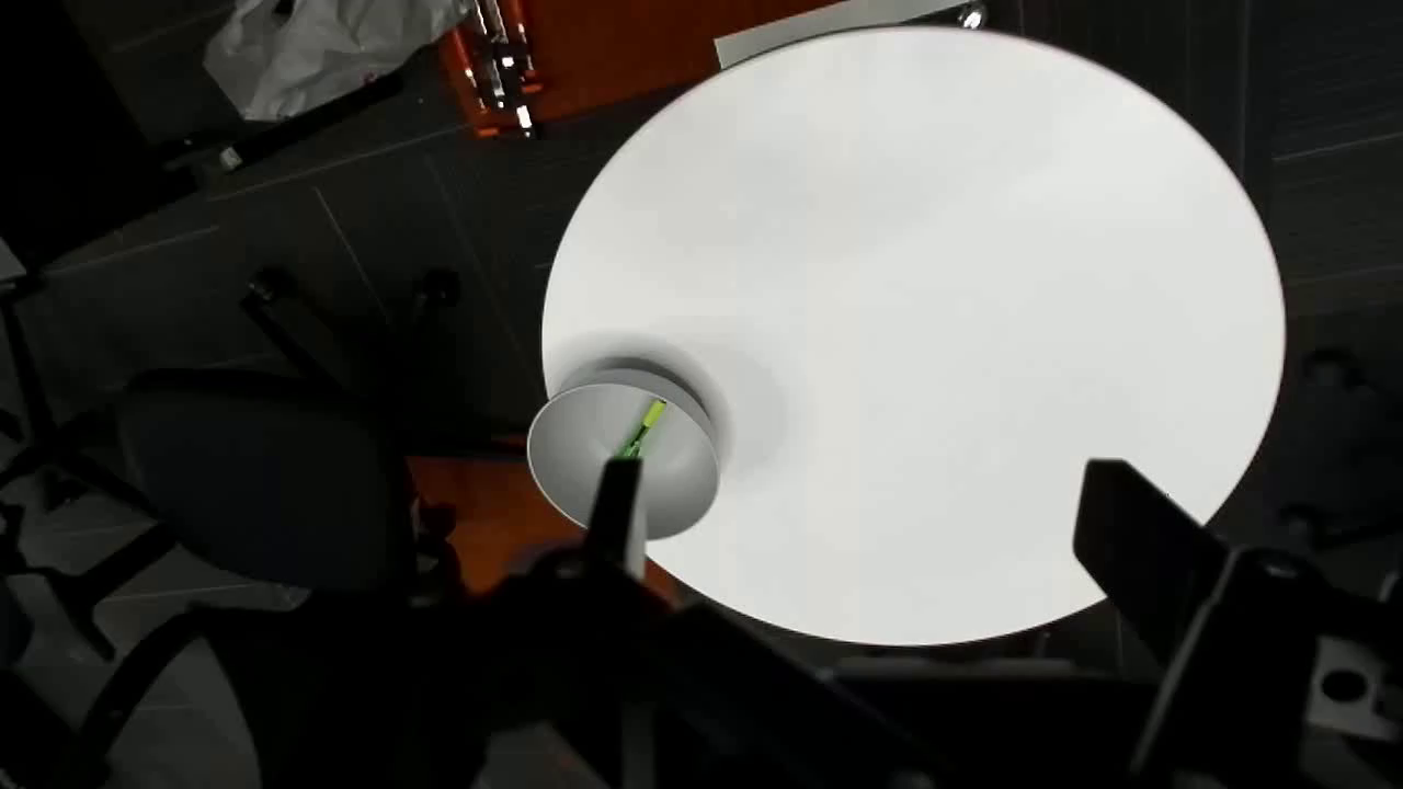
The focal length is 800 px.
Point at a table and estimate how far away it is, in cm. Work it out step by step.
Position in the image: (931, 330)
Endpoints: (546, 296), (1281, 378)
Size in the image = sqrt((1281 - 546)^2 + (378 - 296)^2) = 740 px
Actual size ≈ 59.3 cm
Distance from the camera = focal length * actual size / size in the image = 800 * 59.3 / 740 = 64.1 cm
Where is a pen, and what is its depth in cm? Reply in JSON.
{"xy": [653, 415], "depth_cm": 72.4}
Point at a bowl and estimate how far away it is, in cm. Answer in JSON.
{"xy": [570, 461], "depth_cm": 73.7}
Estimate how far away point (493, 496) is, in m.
1.735
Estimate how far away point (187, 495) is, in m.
1.305
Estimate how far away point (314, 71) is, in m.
1.109
